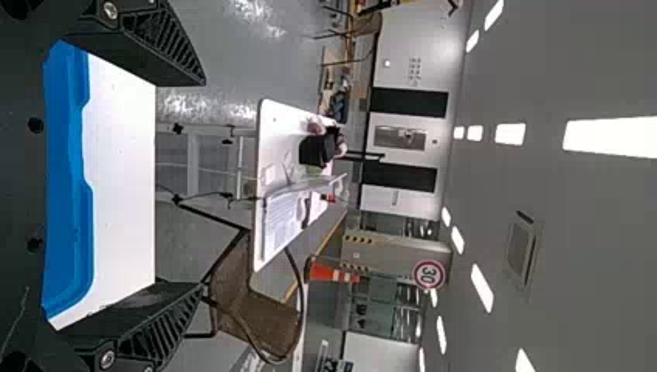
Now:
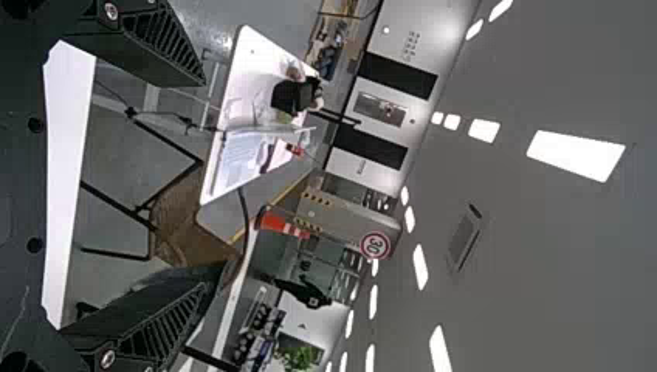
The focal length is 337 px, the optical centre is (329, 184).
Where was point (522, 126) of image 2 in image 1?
[550, 121]
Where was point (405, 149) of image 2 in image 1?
[434, 170]
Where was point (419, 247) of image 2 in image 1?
[475, 266]
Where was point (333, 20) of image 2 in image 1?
[337, 68]
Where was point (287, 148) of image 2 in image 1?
[322, 198]
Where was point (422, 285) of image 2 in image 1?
[489, 308]
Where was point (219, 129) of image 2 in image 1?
[258, 197]
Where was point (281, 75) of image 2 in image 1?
[303, 132]
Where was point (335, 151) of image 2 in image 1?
[365, 188]
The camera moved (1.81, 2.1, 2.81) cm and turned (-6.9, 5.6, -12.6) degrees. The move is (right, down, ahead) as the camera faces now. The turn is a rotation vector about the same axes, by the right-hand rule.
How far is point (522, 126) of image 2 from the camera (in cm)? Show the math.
In image 1: (550, 121)
Lens distortion: small
With the camera's turn undone = (550, 121) rotated by (6.9, -5.6, 12.6) degrees = (522, 128)
Parallax in y = 128 - 126 = 2 px, too small to triangulate
Estimated depth ≈ 366.9 cm
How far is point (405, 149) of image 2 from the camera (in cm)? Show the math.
In image 1: (434, 170)
Lens distortion: small
With the camera's turn undone = (434, 170) rotated by (6.9, -5.6, 12.6) degrees = (405, 150)
Parallax in y = 150 - 149 = 1 px, too small to triangulate
Estimated depth ≈ 937.1 cm
